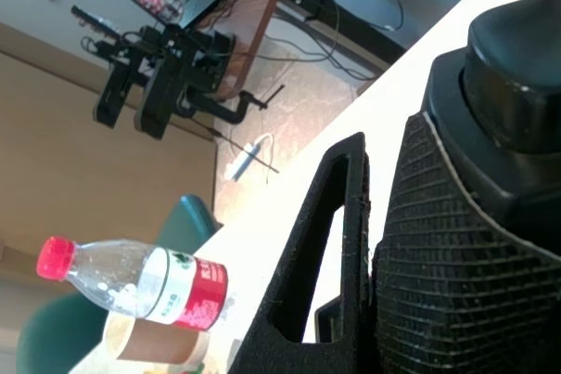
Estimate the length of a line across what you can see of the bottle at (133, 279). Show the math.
True span ≈ 6.1 cm
Edge pixels: (125, 313), (143, 243)
Apparent span = √((143 − 125)² + (313 − 243)²) = 72 px
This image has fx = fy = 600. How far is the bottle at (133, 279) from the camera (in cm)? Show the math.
Depth = focal length × true span / apparent span = 600 × 6.1 / 72 = 50.8 cm
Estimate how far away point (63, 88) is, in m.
2.687
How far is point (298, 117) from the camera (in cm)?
257.4
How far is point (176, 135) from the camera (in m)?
2.999
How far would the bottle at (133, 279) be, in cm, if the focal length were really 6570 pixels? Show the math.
Depth = focal length × true span / apparent span = 6570 × 6.1 / 72 = 556.6 cm
